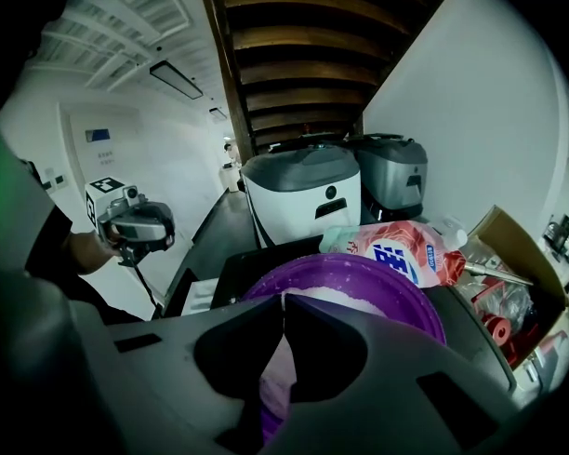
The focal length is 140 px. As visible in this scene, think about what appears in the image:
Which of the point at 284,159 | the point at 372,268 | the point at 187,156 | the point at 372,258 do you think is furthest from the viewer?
the point at 187,156

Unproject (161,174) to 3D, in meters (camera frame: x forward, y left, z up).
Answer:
(1.602, 1.827, 0.783)

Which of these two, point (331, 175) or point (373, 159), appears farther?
point (373, 159)

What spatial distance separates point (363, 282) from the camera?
0.441 ft

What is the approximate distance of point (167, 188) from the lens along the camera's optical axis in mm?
1734

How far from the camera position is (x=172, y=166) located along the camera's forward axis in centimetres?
187.0

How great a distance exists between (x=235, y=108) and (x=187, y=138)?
80.62 inches

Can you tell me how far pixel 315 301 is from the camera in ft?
0.293

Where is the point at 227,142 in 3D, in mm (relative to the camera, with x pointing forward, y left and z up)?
(4189, 1969, 2914)

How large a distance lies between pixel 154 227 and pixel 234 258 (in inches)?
10.74

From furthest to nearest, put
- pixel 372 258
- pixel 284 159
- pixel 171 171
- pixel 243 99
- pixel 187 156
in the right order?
pixel 187 156 → pixel 171 171 → pixel 243 99 → pixel 284 159 → pixel 372 258

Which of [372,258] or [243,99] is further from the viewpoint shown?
[243,99]

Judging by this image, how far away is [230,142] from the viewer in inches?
166.18

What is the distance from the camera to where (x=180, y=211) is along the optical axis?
79.30 inches

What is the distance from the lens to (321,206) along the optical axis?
1.733ft

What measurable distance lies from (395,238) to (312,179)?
1.162 ft

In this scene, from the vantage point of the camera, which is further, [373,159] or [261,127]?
[261,127]

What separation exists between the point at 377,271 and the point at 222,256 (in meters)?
1.887

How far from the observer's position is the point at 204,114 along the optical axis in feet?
9.525

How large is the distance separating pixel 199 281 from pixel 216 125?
4.994 metres

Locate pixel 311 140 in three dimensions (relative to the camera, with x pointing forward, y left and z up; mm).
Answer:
(472, -103, 325)

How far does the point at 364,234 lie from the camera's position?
0.226 metres

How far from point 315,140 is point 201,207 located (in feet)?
9.726
